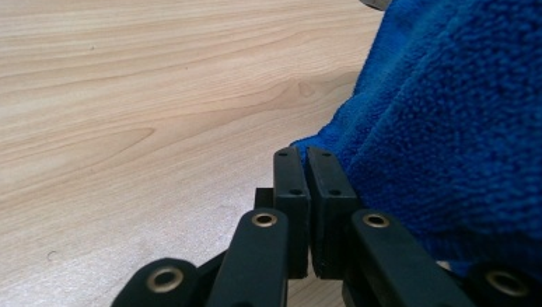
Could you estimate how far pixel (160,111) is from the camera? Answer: 0.179 m.
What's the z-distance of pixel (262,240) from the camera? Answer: 0.064 m.
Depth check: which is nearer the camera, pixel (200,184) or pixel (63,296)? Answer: Pixel (63,296).
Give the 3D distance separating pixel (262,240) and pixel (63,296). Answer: 0.099 m.
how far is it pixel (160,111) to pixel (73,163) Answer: 0.053 m.
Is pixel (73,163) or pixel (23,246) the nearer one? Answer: Pixel (23,246).
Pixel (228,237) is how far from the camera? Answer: 0.140 m.
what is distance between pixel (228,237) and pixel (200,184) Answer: 0.032 m.
